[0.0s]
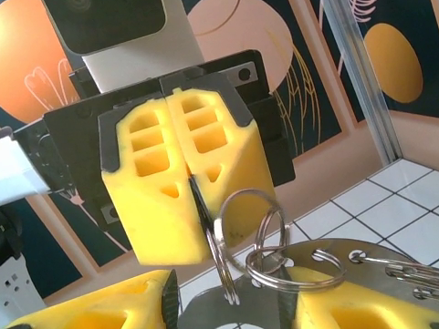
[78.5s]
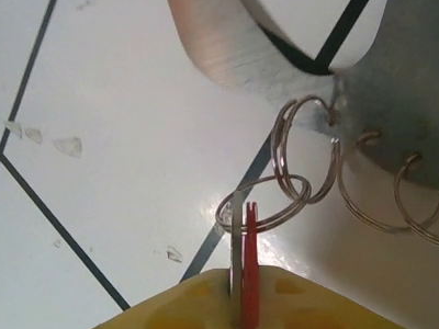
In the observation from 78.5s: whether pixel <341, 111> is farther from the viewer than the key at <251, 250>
Yes
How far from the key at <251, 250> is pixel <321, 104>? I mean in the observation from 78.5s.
42 millimeters
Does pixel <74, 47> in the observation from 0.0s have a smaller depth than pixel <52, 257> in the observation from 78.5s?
Yes
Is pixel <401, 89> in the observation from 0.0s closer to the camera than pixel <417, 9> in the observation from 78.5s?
No
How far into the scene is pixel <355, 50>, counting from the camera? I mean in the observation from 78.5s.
97 millimeters
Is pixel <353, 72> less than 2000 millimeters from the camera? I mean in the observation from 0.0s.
Yes
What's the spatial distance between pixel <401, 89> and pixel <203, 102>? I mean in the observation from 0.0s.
748 millimeters
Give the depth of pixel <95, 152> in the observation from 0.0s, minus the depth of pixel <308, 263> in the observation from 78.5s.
49 millimeters
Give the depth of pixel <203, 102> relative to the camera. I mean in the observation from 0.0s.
133 millimeters
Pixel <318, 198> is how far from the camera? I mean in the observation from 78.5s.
105 millimeters
